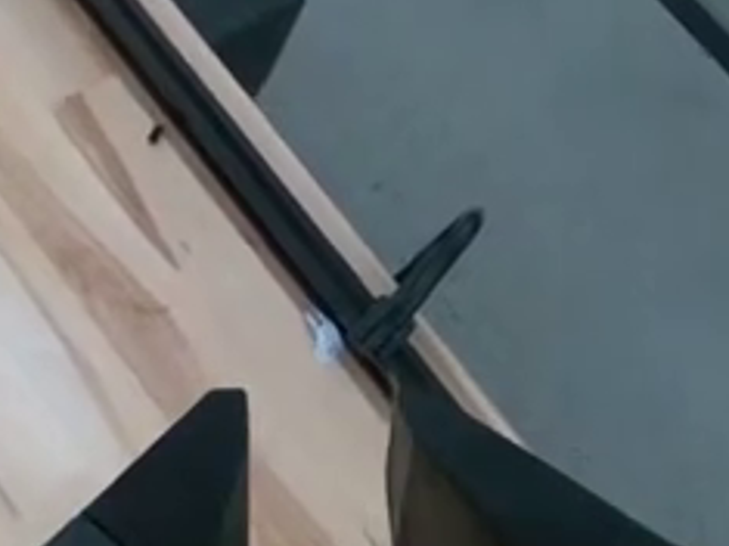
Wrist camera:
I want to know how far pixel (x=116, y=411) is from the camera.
45.3 cm
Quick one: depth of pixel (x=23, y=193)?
47.1 cm
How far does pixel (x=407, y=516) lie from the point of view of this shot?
9.8 cm
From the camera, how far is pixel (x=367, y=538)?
47.6 cm
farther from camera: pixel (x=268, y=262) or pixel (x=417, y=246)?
pixel (x=417, y=246)
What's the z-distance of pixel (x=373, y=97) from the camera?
162.7 cm
